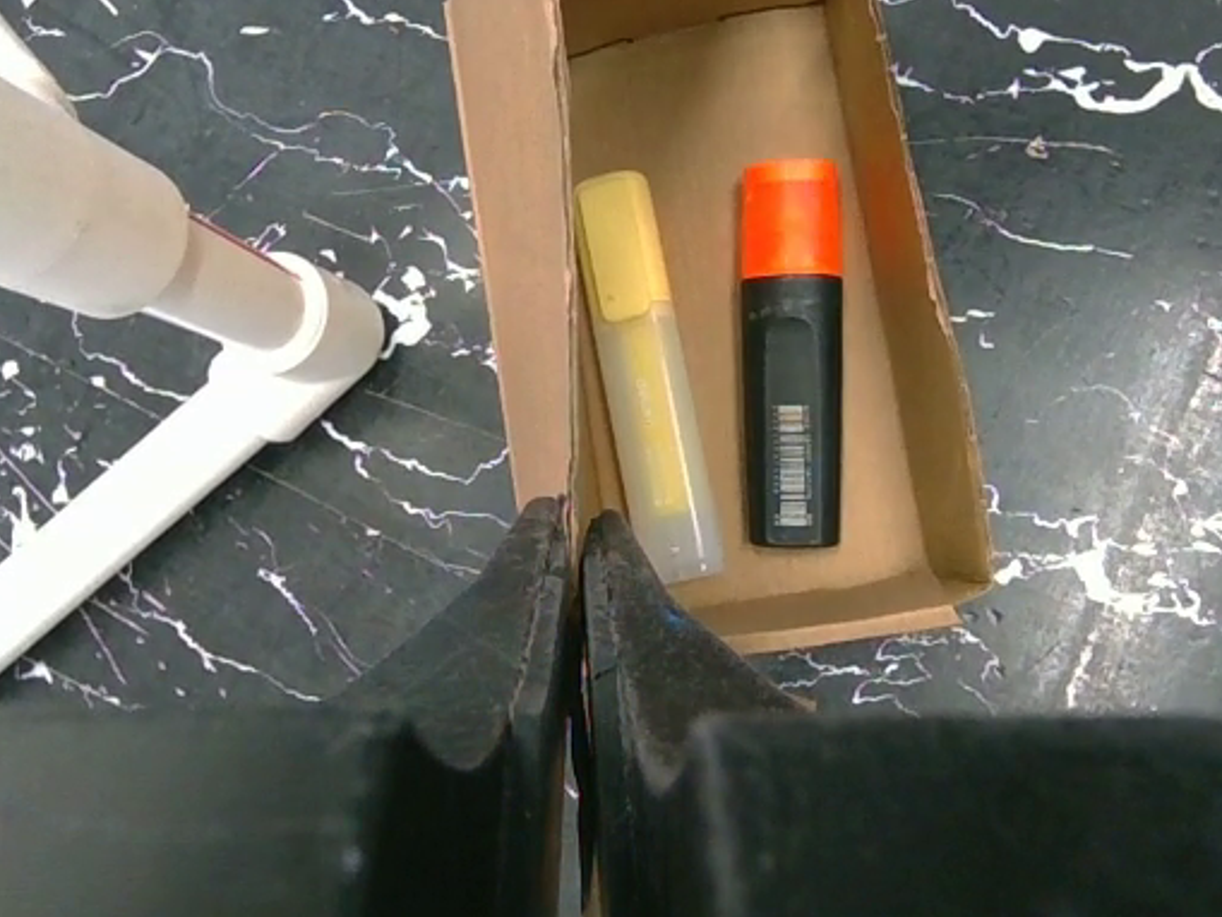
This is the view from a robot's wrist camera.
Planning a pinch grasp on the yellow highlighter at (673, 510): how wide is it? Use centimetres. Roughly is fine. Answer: 2cm
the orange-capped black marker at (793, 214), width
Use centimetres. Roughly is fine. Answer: 3cm
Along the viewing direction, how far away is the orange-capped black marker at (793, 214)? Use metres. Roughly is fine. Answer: 0.28m
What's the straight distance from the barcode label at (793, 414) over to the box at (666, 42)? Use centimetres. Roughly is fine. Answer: 12cm
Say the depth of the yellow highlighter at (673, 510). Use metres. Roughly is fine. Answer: 0.28m
